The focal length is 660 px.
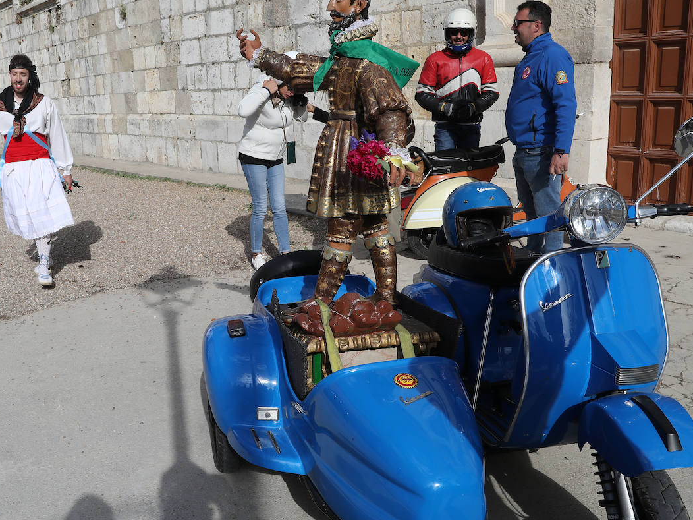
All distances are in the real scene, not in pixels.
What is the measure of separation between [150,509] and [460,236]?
165 centimetres

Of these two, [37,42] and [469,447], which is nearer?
[469,447]

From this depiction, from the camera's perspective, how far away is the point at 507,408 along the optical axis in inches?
98.8

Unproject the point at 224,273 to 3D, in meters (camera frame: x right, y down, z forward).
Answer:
(-1.07, 0.12, 5.77)

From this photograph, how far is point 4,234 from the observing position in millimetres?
7774

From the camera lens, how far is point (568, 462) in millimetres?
2817

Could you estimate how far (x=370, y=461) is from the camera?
1968 mm

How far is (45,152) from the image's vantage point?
5460 mm

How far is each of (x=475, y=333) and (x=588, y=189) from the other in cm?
86

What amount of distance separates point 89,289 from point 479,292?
150 inches

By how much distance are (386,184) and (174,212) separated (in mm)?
6006

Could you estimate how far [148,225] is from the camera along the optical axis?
790 centimetres

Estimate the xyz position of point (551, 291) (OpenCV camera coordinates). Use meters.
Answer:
(0.67, 0.10, 2.21)

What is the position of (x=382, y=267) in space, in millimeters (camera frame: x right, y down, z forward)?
(169, 34, 3162)

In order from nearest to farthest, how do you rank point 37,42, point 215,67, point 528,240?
point 528,240, point 215,67, point 37,42

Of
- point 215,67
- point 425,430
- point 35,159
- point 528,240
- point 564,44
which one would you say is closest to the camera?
point 425,430

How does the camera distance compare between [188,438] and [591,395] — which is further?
[188,438]

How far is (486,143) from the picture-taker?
24.9 feet

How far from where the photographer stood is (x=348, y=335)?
8.34ft

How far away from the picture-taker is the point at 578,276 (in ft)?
7.35

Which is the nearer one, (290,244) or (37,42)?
(290,244)

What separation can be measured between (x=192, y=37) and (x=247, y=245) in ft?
23.2

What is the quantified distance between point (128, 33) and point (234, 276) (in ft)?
34.0
